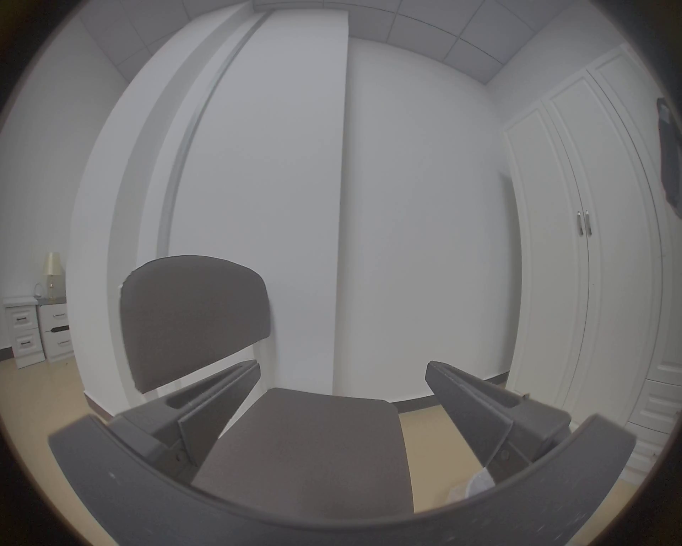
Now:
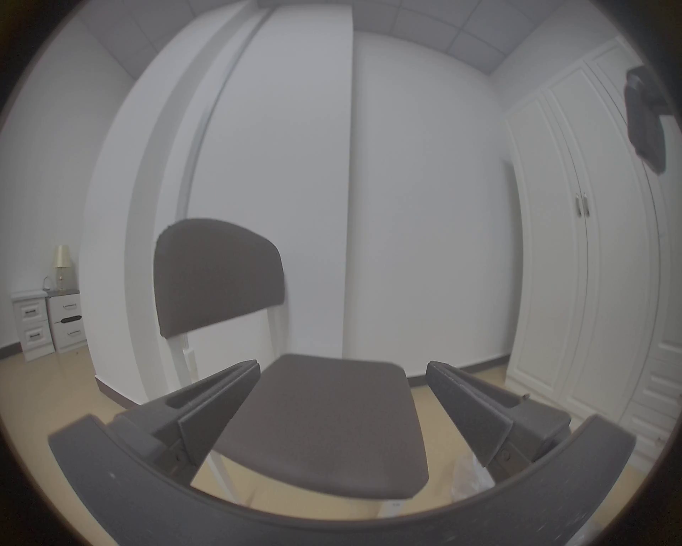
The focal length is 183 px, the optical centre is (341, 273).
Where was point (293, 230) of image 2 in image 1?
[280, 257]
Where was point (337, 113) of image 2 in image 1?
[330, 127]
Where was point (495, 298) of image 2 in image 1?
[493, 317]
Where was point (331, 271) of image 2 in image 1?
[321, 301]
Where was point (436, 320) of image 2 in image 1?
[432, 342]
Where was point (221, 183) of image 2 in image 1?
[205, 203]
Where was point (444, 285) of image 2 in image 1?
[441, 306]
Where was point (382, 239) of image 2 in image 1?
[376, 260]
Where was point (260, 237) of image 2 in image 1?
[242, 269]
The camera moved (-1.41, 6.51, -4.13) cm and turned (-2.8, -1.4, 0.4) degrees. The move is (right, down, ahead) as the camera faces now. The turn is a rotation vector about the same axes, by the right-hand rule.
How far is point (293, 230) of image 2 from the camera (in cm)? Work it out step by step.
Same point in image 1: (280, 257)
Lens distortion: small
Corrected for the turn = (280, 257) rotated by (2.8, 1.4, -0.4) degrees = (284, 249)
Disparity in y = 249 − 230 = 19 px
Pixels from centre = 249 − 273 = -24 px
Depth = (focal length × move down − pixels from centre × move ahead) ÷ disparity = (183 × 6.51 − (-24) × (-4.13)) ÷ 19 = (1191.33 − 99.12) ÷ 19 = 1092.21 ÷ 19 = 57.5 cm
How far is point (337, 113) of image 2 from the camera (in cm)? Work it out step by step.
Same point in image 1: (330, 127)
Lens distortion: too large to triangulate
Depth ≈ 57.2 cm
